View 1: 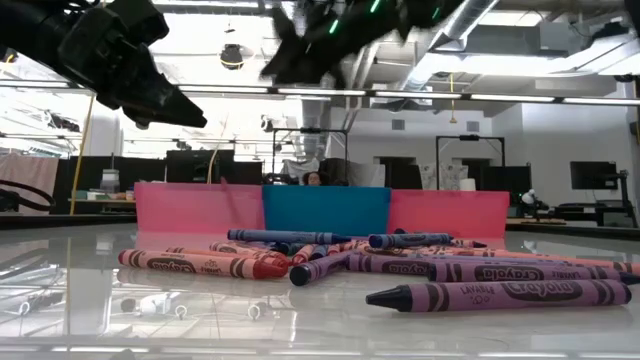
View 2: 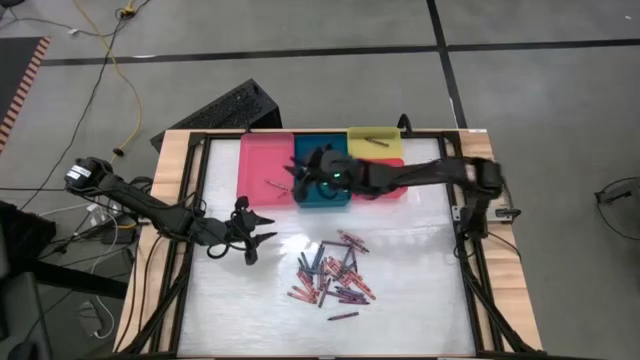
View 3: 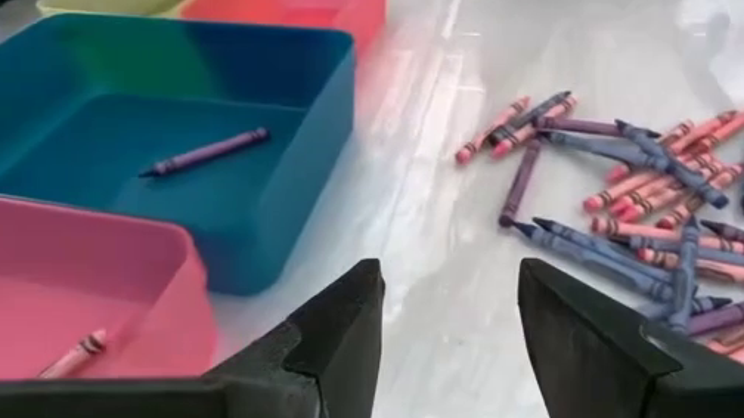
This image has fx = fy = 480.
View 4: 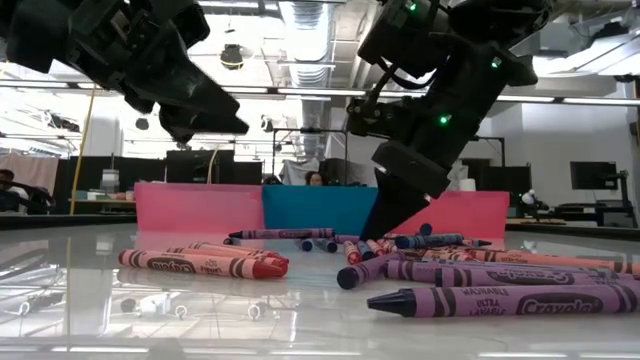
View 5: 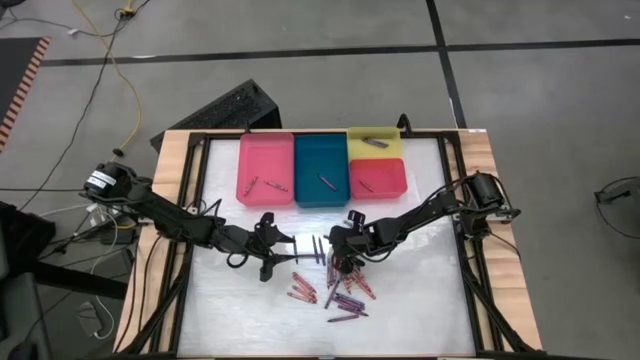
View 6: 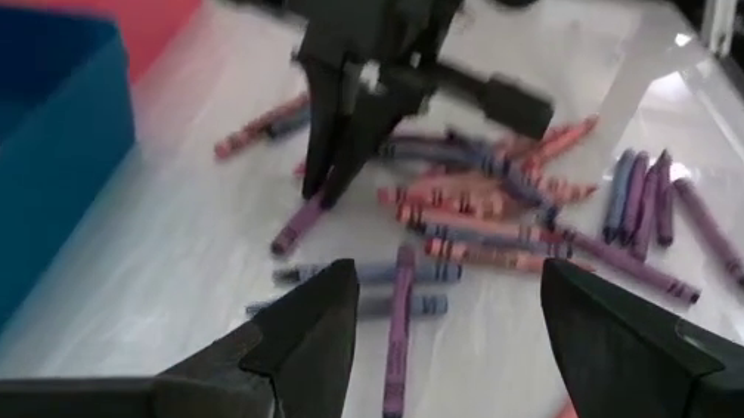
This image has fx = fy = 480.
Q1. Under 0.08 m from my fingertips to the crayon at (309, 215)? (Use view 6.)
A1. no

